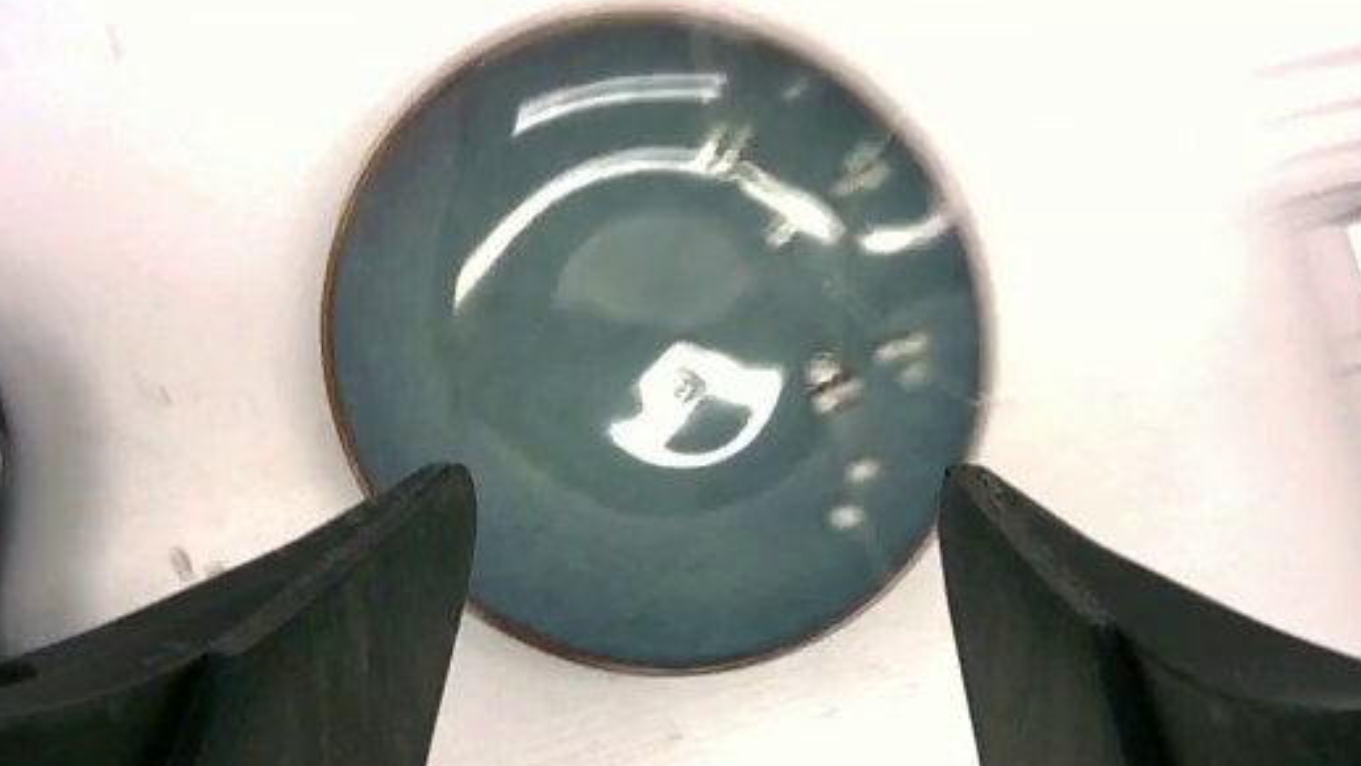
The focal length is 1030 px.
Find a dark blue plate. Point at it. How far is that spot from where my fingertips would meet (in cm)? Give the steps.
Where the fingertips would meet: at (703, 488), depth ≈ 14.9 cm
Dark blue plate: at (651, 280), depth ≈ 35.2 cm
Forward = object depth − fingertip depth = 35.2 − 14.9 = 20.3 cm
Right of the fingertips ≈ -2.6 cm
Down from the fingertips ≈ -4.9 cm
Total distance = √(forward² + right² + down²) = √(20.3² + (-2.6)² + (-4.9)²) = 21.0 cm
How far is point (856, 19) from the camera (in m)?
0.409
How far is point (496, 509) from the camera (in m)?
0.324
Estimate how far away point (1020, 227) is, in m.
0.411
